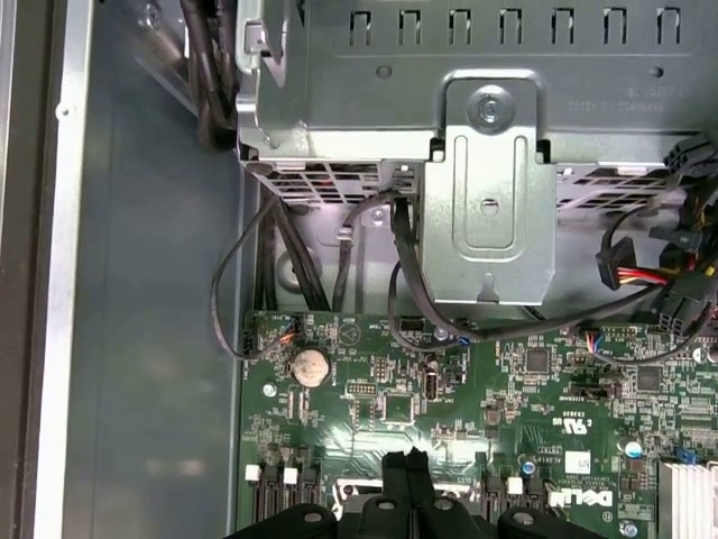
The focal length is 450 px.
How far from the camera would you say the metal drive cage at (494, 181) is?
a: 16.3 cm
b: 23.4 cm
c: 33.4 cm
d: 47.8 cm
a
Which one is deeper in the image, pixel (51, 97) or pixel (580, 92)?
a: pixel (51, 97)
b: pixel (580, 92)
b
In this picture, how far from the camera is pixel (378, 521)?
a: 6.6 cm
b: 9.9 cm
b
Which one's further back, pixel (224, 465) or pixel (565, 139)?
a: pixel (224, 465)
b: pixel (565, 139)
a
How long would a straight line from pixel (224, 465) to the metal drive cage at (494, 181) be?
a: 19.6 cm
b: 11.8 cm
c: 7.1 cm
a
